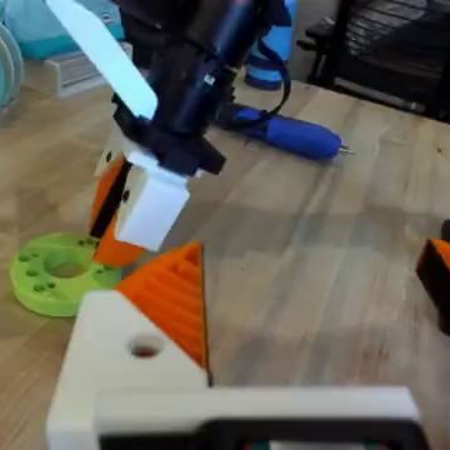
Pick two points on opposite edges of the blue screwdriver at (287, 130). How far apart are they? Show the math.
Actual size ~ 4.8 cm
Endpoints: (281, 149), (292, 117)
Size in pixels = sqrt((292 - 281)**2 + (149 - 117)**2) = 34 px
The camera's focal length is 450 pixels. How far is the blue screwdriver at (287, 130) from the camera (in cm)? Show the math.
Depth = focal length * actual size / size in pixels = 450 * 4.8 / 34 = 63.5 cm
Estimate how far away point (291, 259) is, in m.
0.47
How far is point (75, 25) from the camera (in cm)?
27.4
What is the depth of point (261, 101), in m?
0.83
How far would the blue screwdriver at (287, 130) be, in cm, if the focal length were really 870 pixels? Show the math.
Depth = focal length * actual size / size in pixels = 870 * 4.8 / 34 = 122.8 cm
